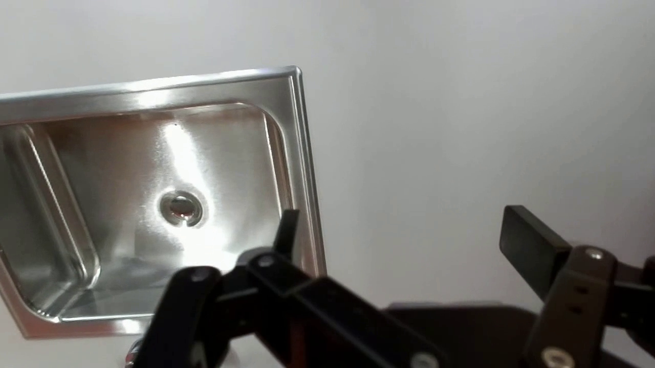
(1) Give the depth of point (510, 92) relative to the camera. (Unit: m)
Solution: approx. 0.412m
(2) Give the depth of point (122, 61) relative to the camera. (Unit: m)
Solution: approx. 0.419m
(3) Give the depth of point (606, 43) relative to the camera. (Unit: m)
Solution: approx. 0.391m
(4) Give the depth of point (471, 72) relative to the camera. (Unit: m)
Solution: approx. 0.407m
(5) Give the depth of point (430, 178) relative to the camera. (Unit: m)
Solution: approx. 0.454m
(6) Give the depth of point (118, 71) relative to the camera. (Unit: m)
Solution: approx. 0.423m
